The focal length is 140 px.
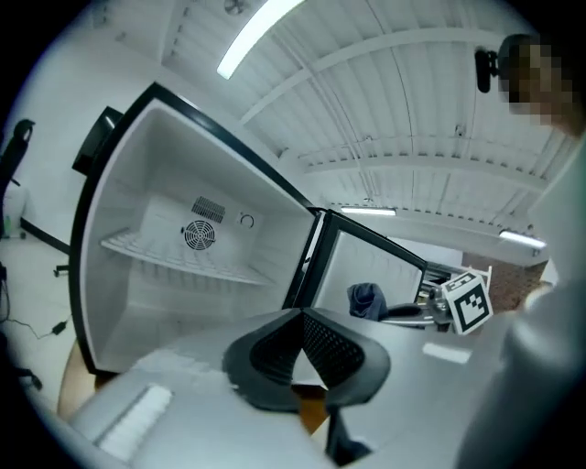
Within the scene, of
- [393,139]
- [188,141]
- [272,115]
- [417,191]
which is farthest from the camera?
[417,191]

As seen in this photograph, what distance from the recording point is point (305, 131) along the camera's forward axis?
6.035 ft

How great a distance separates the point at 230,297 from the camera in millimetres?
429

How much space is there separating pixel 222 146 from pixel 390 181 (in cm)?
279.1

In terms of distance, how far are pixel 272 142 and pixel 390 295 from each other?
2.86 meters

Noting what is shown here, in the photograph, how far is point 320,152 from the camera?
86.42 inches

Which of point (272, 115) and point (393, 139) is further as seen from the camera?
point (272, 115)

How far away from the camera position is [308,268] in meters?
0.31

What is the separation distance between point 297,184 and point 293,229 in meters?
2.58

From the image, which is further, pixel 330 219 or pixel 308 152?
pixel 308 152

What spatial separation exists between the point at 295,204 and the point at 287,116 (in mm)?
2195

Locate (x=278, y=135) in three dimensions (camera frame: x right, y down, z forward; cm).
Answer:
(-33.2, -181.1, 207.1)

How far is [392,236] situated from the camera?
3119 mm

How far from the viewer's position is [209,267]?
0.816 ft

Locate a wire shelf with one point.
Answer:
[174, 258]

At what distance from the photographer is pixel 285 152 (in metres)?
2.36

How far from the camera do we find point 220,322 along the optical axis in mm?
370

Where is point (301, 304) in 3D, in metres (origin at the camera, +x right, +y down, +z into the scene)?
(0.009, 0.148, 0.292)
